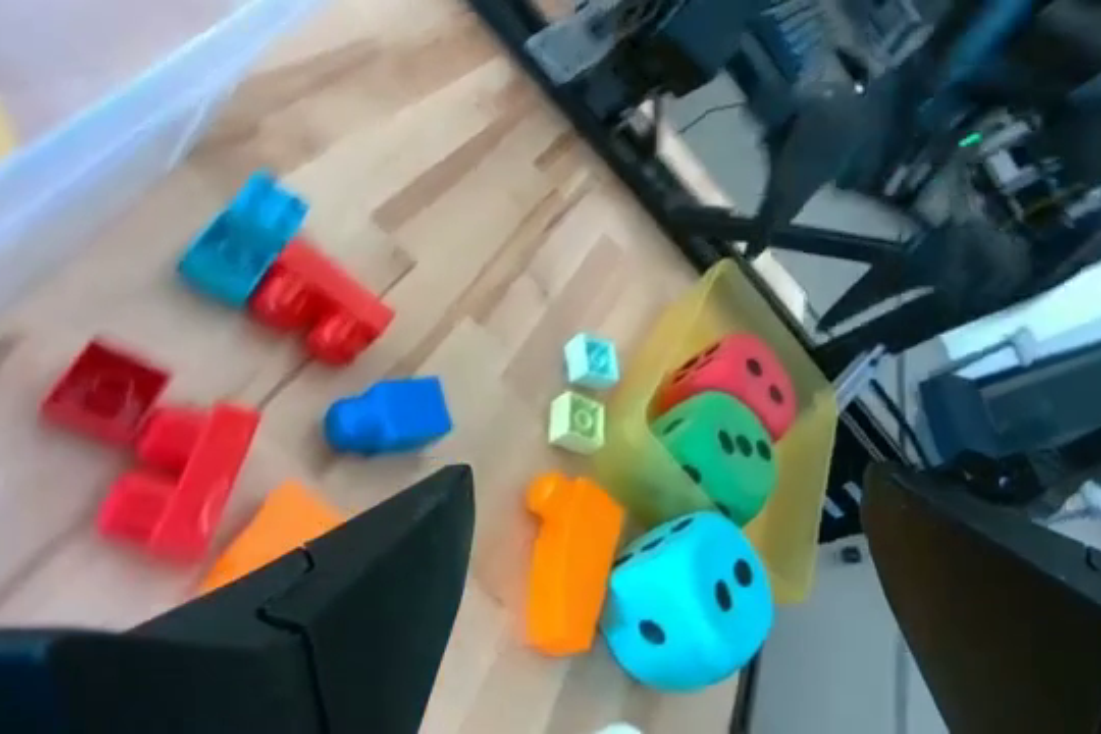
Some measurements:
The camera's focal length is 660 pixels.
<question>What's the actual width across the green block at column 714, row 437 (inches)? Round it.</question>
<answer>3 inches</answer>
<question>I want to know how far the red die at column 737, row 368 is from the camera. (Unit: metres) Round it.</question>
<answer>0.50 metres</answer>
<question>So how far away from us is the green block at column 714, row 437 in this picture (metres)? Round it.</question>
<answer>0.44 metres</answer>
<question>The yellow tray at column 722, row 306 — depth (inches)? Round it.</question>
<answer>27 inches</answer>
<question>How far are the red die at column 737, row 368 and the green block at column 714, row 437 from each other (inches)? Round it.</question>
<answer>3 inches</answer>
